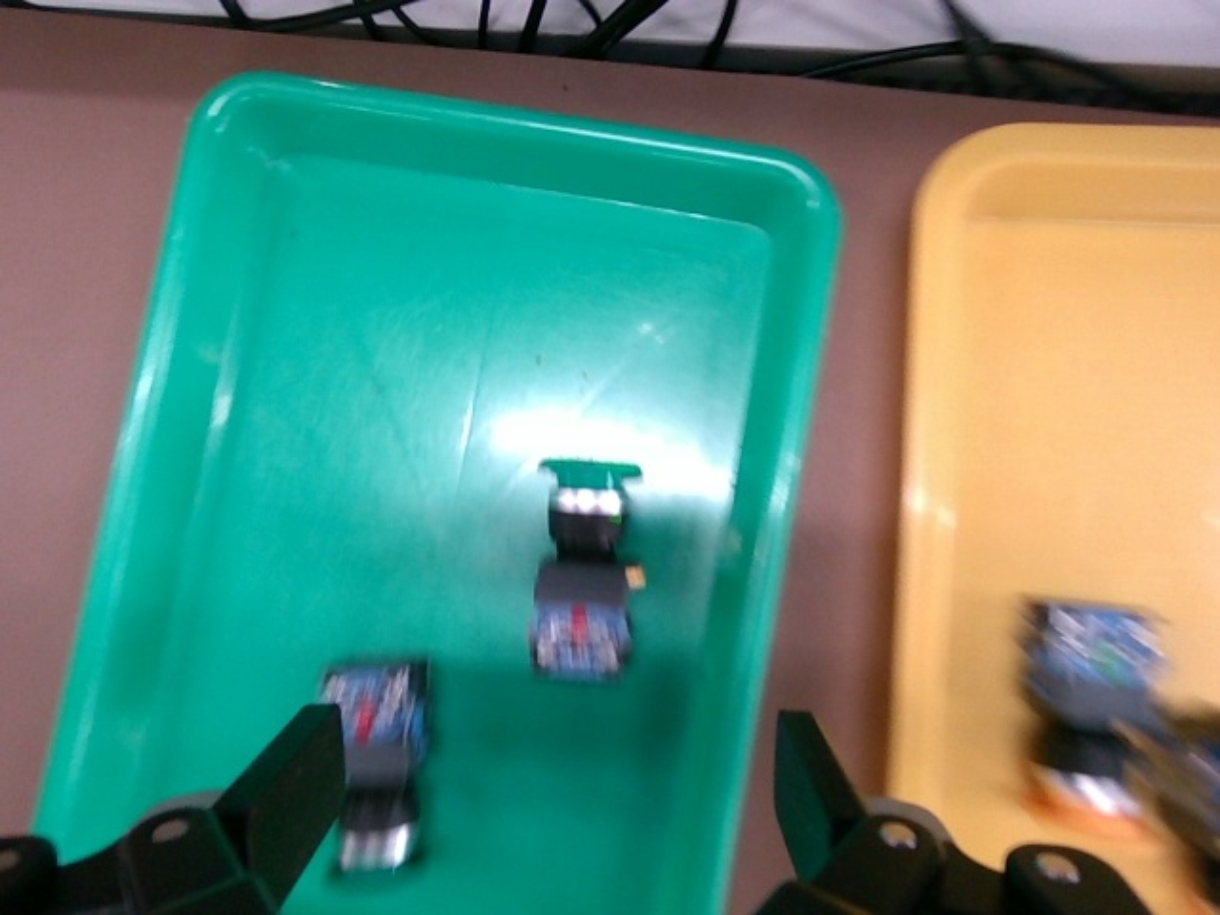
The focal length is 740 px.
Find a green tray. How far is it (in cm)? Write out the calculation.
Location: (479, 286)
Edges: (115, 459), (782, 576)
Apparent size = √((782 - 115)² + (576 - 459)²) = 677 px
Physical size ≈ 24.6 cm
Depth = focal length · physical size / apparent size = 740 · 24.6 / 677 = 26.9 cm
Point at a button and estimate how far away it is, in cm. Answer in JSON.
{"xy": [1091, 715], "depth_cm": 25.2}
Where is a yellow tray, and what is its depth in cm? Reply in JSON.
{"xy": [1068, 382], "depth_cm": 28.3}
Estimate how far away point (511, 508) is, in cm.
29.0
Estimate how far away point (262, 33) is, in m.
0.307
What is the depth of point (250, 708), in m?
0.290
